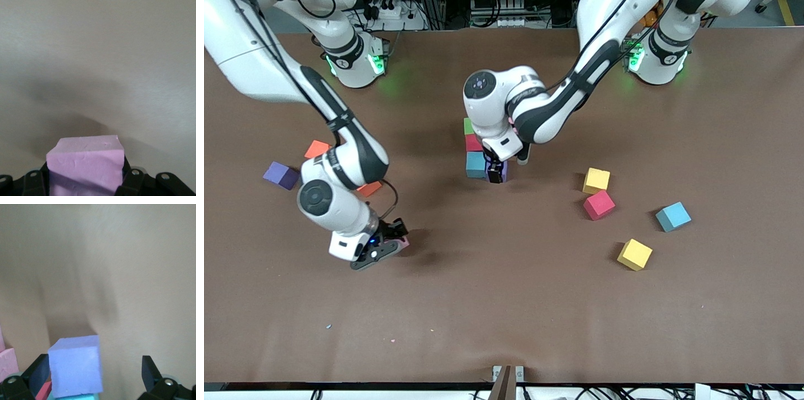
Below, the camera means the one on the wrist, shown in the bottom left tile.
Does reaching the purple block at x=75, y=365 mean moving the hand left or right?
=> left
